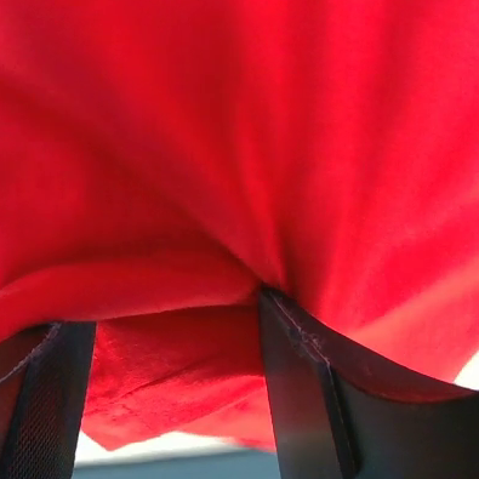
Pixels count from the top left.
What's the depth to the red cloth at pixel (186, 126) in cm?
11.9 cm

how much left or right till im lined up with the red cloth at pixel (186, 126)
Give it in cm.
right: 0.2 cm

